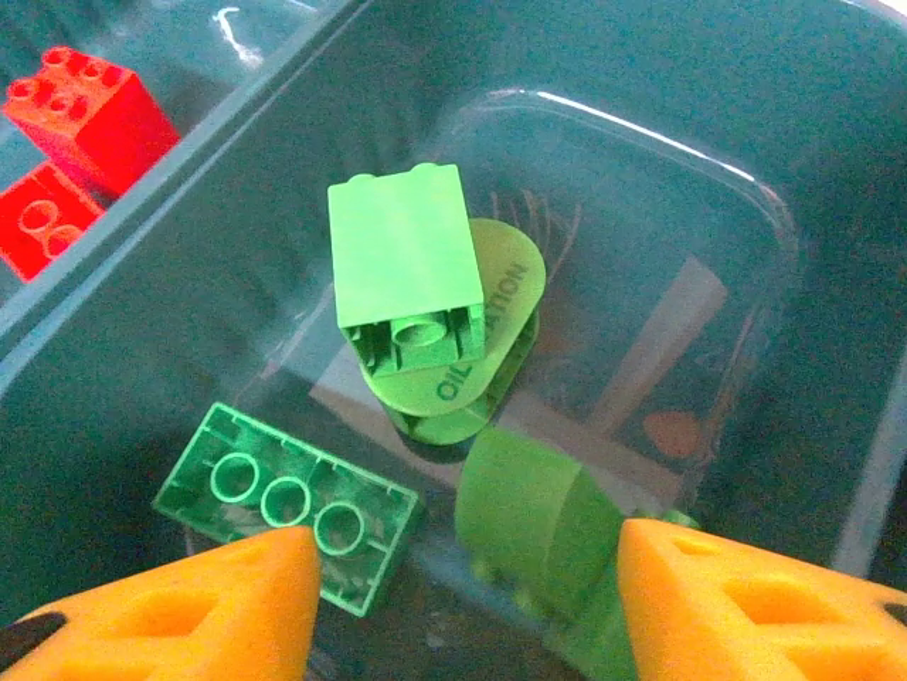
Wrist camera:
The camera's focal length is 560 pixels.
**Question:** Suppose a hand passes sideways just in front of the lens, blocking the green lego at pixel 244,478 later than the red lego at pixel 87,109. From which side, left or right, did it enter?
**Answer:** left

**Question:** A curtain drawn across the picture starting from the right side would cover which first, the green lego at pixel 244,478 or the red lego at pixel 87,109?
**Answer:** the green lego

